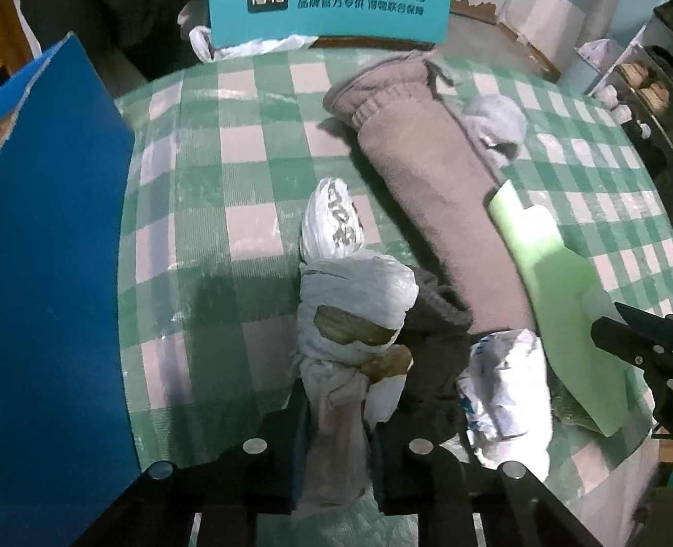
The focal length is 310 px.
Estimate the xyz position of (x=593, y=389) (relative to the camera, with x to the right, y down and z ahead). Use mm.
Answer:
(143, 59, 118)

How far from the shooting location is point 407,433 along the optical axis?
8.1 cm

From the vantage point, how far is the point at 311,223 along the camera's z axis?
141 millimetres

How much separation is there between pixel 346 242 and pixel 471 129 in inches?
4.37

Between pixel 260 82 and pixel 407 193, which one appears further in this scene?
pixel 260 82

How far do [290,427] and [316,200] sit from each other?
100 mm

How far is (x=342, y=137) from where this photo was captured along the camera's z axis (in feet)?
0.652

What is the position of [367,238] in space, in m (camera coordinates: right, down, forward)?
(0.017, -0.020, 0.174)

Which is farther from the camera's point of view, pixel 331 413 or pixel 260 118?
pixel 260 118

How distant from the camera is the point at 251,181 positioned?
0.579ft

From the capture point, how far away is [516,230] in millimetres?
153

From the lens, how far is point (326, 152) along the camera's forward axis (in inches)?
7.60

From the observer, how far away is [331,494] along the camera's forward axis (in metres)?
0.083

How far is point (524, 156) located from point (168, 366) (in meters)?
0.305

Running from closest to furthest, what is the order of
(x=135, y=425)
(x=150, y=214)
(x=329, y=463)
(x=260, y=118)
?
(x=329, y=463)
(x=135, y=425)
(x=150, y=214)
(x=260, y=118)

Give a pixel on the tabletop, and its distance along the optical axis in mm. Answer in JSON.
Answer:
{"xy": [246, 229], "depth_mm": 166}

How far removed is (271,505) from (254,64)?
10.68 inches

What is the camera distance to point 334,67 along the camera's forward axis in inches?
8.31
